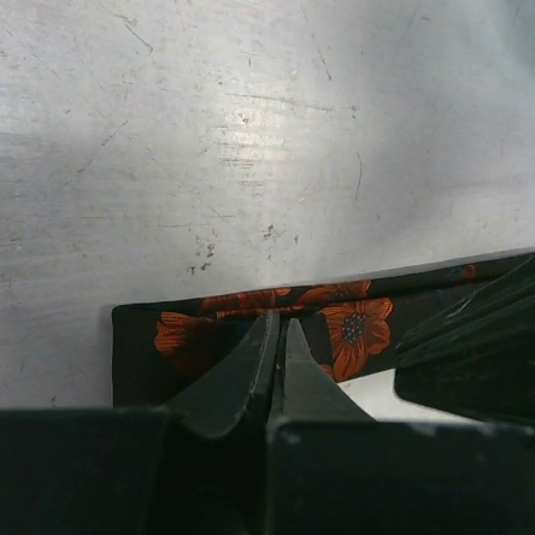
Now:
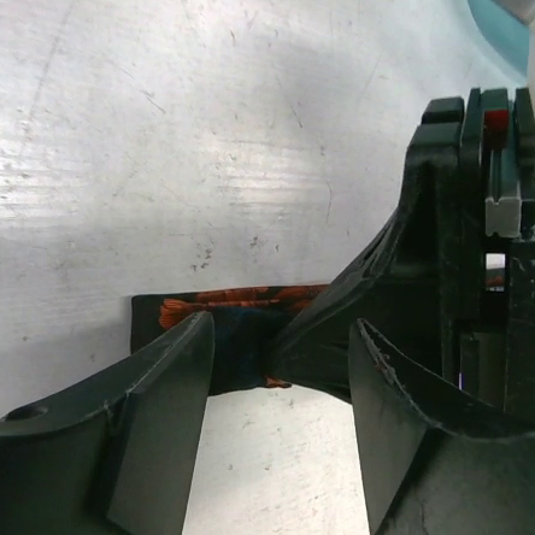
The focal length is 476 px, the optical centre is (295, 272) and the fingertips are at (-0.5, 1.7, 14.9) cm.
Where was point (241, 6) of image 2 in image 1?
out of view
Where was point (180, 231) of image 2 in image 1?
[173, 222]
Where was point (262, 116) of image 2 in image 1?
[282, 62]
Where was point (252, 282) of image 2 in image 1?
[267, 284]
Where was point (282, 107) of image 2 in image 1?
[308, 51]
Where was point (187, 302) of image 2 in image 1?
[191, 315]
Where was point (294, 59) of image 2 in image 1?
out of view
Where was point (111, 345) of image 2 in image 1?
[83, 381]
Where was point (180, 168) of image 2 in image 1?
[173, 132]
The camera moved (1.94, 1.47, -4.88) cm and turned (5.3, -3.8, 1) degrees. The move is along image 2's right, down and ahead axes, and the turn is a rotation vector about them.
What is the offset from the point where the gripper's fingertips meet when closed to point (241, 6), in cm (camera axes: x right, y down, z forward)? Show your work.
In image 1: out of view, so can't triangulate
Estimated depth ≈ 19.7 cm
Right of the camera ≈ -2.2 cm
Down from the camera ≈ -11.2 cm
From the fingertips = (right, down, depth) - fingertips = (-2.2, -11.2, 19.7) - (-0.5, 1.7, 14.9) = (-1.7, -12.9, 4.8) cm
Would the fingertips close on that exact spot? no
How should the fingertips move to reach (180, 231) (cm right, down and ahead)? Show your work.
In image 1: (173, 222)
Lens distortion: small
With the camera's turn undone = (173, 222) rotated by (-5.3, 3.8, -1) degrees = (206, 268)
Parallax in y = 268 - 231 = 37 px
Pixels from centre = 268 - 272 = -4 px
Depth = (focal length × move down - pixels from centre × move ahead) / parallax = (476 × 1.47 - (-4) × (-4.88)) / 37 = (699.72 - 19.52) / 37 = 680.2 / 37 = 18.4 cm
Right of the camera = (x - centre x) × depth / focal length = (180 - 295) × 18.4 / 476 = -4.4 cm
Down from the camera = (y - centre y) × depth / focal length = (231 - 272) × 18.4 / 476 = -1.6 cm
From the fingertips = (right, down, depth) - fingertips = (-4.4, -1.6, 18.4) - (-0.5, 1.7, 14.9) = (-3.9, -3.3, 3.5) cm
Would the fingertips close on that exact spot? no
